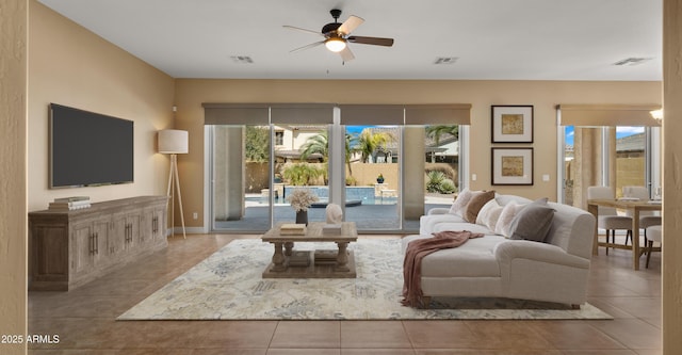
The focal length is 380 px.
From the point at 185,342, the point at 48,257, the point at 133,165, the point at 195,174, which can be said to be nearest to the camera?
the point at 185,342

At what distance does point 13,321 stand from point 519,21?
4.90m

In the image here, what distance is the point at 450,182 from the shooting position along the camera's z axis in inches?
285

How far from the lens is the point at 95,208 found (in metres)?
4.04

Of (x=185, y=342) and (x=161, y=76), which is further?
(x=161, y=76)

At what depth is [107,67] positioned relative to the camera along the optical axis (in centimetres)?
499

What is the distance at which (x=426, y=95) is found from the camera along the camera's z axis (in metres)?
6.86

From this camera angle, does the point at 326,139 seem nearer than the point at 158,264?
No

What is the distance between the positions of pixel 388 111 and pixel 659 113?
4.02 m

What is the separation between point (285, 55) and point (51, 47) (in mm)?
2758

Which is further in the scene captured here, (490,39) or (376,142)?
(376,142)

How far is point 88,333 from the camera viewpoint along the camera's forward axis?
270 cm

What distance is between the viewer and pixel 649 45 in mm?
5004

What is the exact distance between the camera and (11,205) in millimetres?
1240

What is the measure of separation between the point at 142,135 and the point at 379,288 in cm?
441

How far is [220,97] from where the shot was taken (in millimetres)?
6852

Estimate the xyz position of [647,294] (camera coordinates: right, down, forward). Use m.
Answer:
(2.89, 1.11, 3.58)

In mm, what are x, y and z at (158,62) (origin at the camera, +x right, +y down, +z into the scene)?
(-2857, -1799, 5918)

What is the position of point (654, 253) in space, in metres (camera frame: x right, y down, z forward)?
(4.46, 1.08, 5.38)

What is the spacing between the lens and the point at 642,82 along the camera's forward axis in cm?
685

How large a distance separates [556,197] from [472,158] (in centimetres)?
169

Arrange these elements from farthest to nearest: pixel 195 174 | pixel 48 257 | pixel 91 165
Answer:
pixel 195 174 → pixel 91 165 → pixel 48 257

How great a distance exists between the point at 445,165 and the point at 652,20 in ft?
12.0
